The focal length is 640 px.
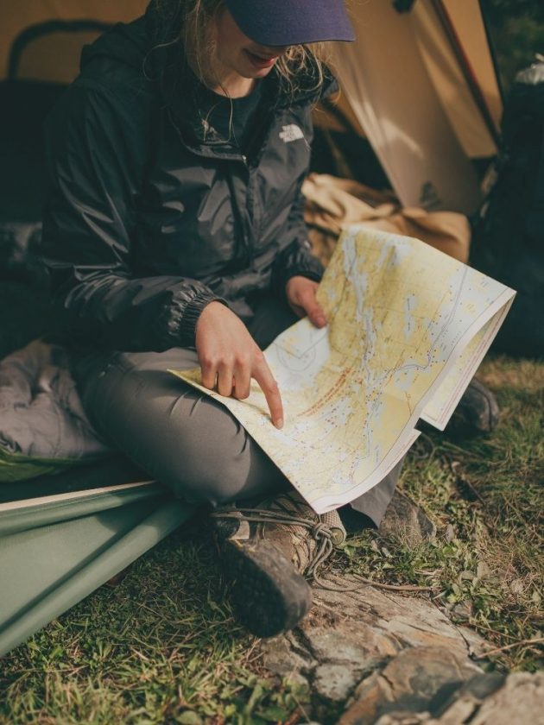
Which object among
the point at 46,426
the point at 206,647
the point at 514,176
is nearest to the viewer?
the point at 206,647

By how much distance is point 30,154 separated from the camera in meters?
1.80

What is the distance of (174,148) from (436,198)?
116 cm

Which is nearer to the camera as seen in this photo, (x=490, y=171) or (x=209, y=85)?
(x=209, y=85)

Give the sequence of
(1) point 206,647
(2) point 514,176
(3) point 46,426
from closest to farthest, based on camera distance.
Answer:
(1) point 206,647 < (3) point 46,426 < (2) point 514,176

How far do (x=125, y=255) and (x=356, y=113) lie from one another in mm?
1029

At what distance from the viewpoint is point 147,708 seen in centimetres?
93

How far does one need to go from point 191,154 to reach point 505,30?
1900 millimetres

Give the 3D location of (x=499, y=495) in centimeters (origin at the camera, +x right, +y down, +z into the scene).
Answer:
(49, 28, 136)

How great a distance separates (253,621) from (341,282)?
0.71 m

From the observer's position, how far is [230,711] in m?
0.93

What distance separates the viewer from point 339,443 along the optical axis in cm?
116

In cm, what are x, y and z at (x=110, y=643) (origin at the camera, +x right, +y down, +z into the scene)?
(-26, 46, 104)

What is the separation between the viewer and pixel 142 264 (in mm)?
1294

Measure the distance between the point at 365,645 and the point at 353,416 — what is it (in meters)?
0.39

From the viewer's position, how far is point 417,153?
6.82 feet

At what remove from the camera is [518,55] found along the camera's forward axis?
252 cm

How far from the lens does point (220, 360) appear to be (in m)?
1.09

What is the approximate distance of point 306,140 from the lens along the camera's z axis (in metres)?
1.47

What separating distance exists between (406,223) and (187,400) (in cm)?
111

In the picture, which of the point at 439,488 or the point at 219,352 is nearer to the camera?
the point at 219,352

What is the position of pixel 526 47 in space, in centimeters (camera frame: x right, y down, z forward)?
(101, -125, 253)

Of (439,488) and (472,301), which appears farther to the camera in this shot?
(439,488)
